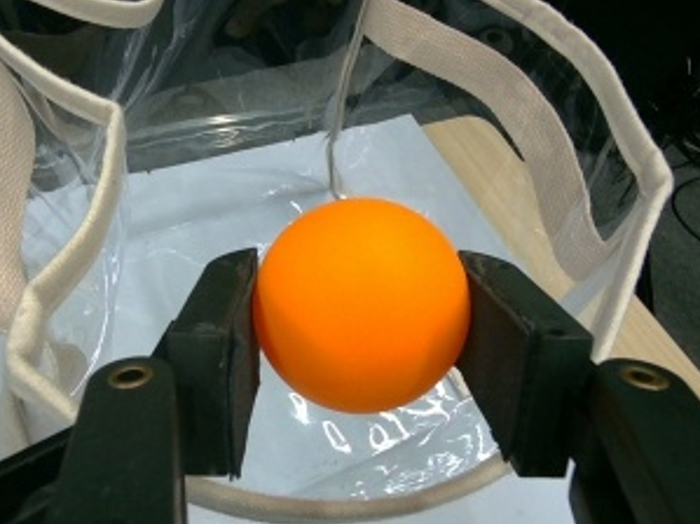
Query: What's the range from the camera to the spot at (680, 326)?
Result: 124.1 centimeters
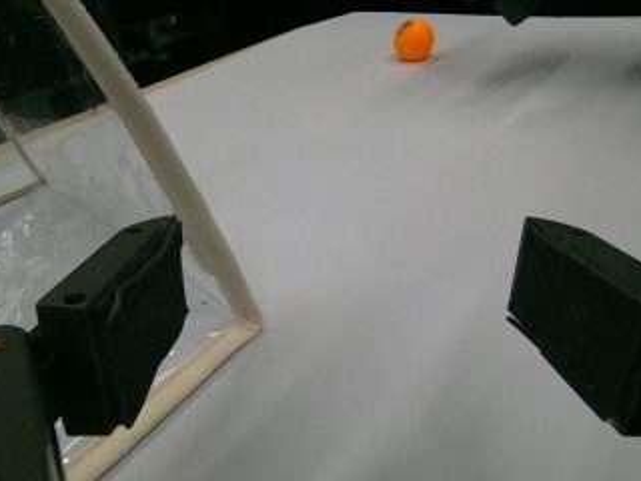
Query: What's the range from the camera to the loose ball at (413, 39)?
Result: 43.0 centimeters
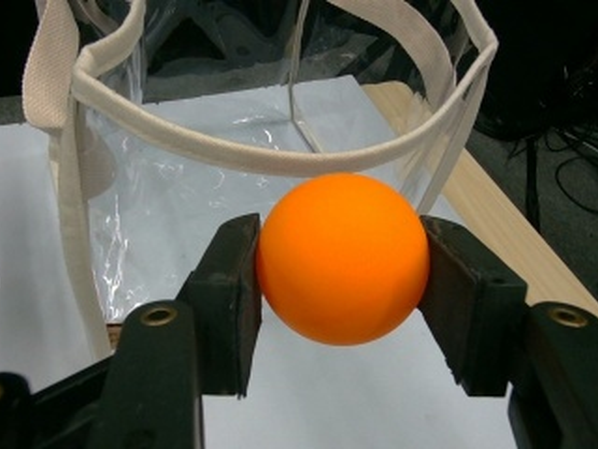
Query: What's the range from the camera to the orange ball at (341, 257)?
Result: 7.7 centimeters
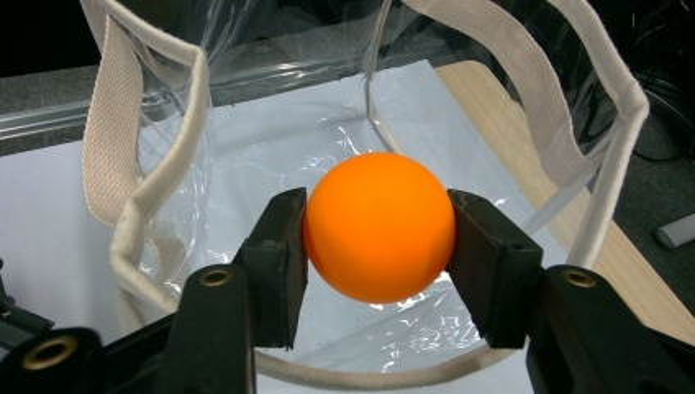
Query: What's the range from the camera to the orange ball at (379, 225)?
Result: 8.1 centimeters
